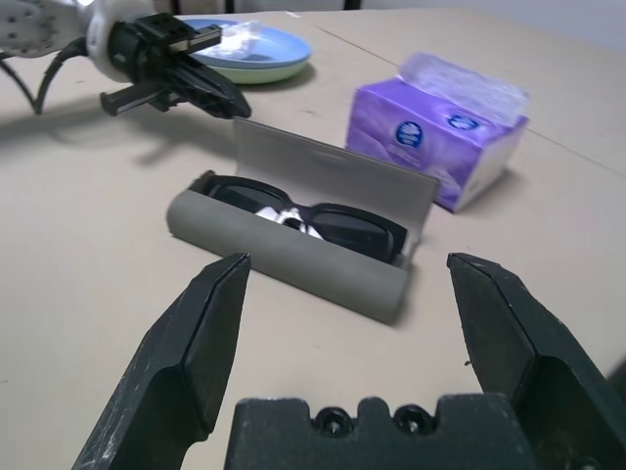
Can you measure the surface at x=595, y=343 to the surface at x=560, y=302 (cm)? 3.1
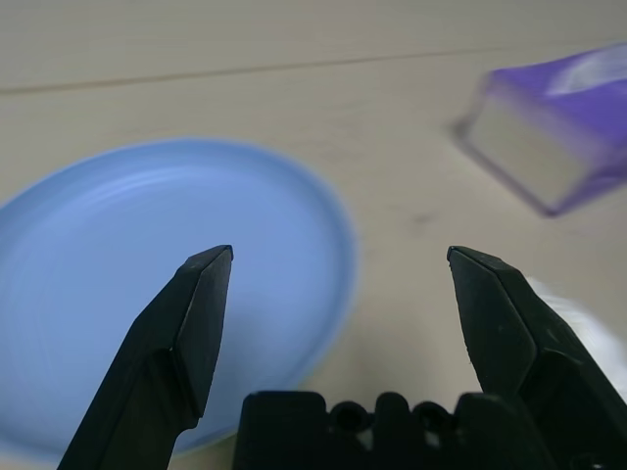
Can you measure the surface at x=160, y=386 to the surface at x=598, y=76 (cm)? 32.2
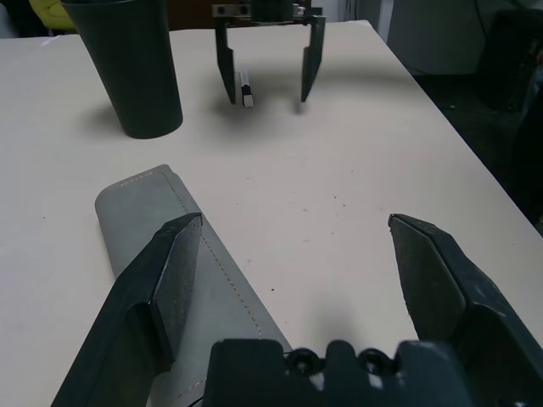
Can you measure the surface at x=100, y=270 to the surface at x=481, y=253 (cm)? 22.7
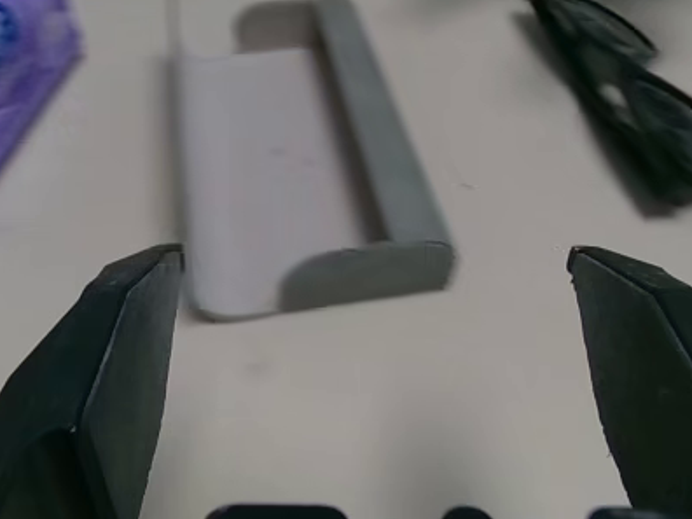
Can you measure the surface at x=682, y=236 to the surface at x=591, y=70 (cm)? 8.7
